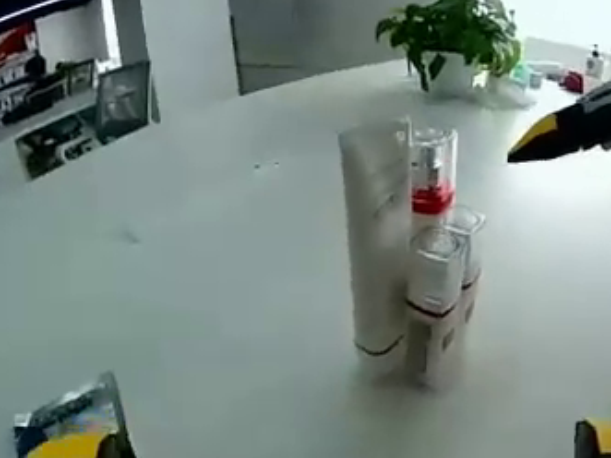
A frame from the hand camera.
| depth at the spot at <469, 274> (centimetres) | 22.4 |
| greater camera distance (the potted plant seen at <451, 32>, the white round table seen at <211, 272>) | potted plant |
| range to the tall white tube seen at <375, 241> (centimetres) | 20.4 |
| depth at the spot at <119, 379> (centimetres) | 29.3 |
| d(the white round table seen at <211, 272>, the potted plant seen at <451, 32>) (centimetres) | 82.7 |
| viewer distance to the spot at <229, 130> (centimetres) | 86.7 |
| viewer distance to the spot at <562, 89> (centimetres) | 109.8 |
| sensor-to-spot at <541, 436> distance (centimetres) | 20.0 |
